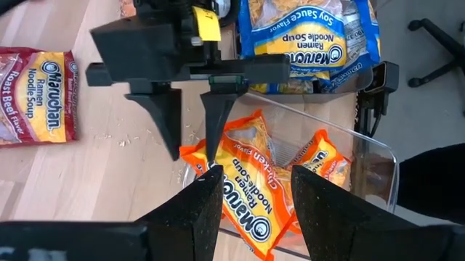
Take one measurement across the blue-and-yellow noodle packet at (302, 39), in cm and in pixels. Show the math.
Physical span ≈ 12.6 cm
Edges: (241, 39), (344, 39)
Span in the image = 344 - 241 = 103 px
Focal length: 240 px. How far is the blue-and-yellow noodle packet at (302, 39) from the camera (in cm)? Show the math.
Depth = focal length · physical span / span in the image = 240 · 12.6 / 103 = 29.4 cm
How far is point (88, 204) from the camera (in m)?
0.324
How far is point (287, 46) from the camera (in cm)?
26.6
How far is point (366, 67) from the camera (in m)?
0.279
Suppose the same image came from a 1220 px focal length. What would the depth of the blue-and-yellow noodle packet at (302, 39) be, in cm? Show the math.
Depth = focal length · physical span / span in the image = 1220 · 12.6 / 103 = 149.2 cm
